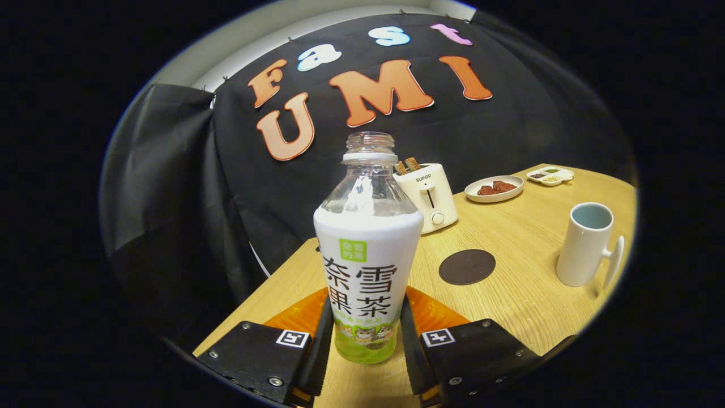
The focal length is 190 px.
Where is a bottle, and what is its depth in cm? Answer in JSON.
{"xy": [369, 219], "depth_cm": 7.8}
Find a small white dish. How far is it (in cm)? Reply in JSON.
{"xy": [514, 180], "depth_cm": 44.5}
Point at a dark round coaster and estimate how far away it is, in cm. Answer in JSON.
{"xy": [467, 267], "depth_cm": 25.1}
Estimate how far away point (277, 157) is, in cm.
70.4
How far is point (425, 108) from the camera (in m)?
0.554
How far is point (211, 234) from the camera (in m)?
0.635
